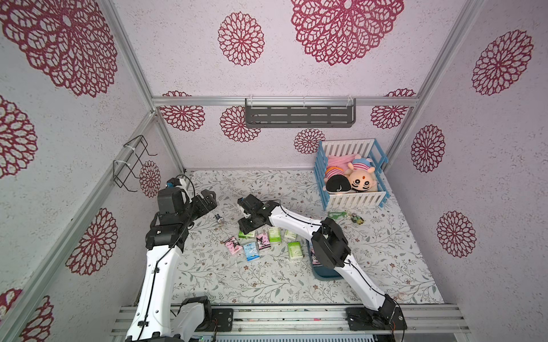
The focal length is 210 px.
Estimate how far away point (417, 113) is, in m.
0.98
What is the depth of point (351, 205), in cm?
106.3
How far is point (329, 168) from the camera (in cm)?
107.7
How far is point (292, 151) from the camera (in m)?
1.21
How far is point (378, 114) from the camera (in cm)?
103.8
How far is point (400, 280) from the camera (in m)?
0.85
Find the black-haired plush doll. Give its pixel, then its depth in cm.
(337, 183), 101.9 cm
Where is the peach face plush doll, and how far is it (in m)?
(361, 178), 1.002 m
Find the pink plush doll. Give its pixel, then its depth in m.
(337, 165), 1.140 m
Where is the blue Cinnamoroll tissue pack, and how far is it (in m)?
(251, 251), 0.899 m
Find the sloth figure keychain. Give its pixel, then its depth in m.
(355, 218), 1.014 m
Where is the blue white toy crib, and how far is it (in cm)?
(370, 148), 112.5 cm
